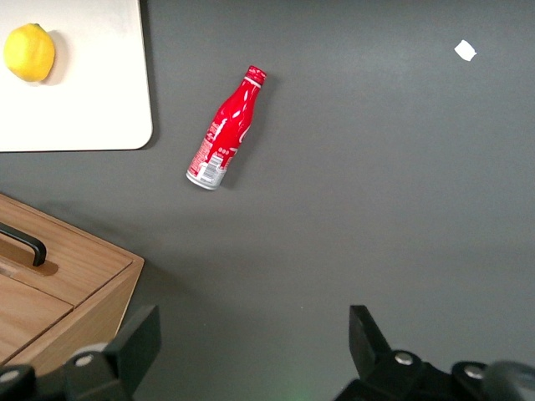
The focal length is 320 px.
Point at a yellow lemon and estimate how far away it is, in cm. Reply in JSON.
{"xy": [29, 52], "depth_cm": 45.0}
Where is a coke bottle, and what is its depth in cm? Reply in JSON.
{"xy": [224, 139], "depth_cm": 45.7}
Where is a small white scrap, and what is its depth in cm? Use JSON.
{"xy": [466, 50], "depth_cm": 45.9}
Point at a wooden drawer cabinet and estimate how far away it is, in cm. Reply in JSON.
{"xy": [58, 285], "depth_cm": 42.0}
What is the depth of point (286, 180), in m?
0.514
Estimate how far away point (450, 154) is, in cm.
49.1
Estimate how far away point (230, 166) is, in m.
0.515
